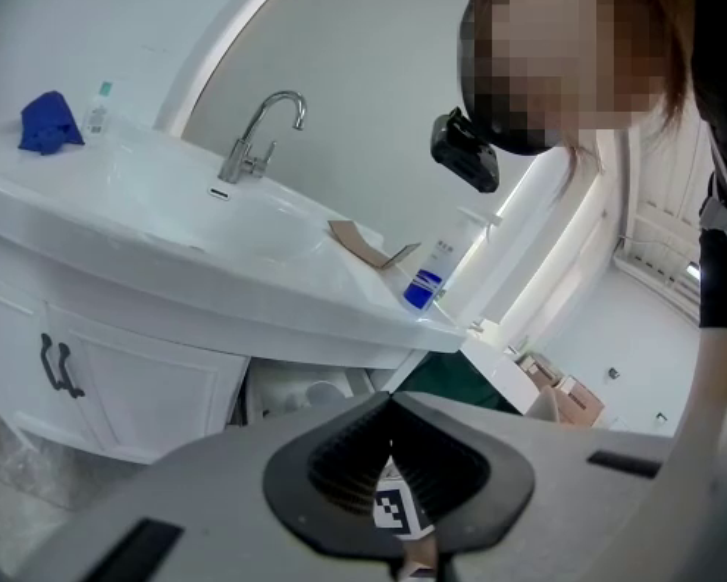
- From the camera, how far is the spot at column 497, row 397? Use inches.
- 24.8 inches or so.
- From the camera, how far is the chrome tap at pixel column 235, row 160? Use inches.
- 18.3 inches or so.
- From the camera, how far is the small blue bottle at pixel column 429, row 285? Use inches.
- 16.5 inches or so.
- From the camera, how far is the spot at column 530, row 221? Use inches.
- 44.2 inches or so.
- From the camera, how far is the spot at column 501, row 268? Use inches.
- 49.4 inches or so.
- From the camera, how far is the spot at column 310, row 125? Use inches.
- 26.4 inches or so.
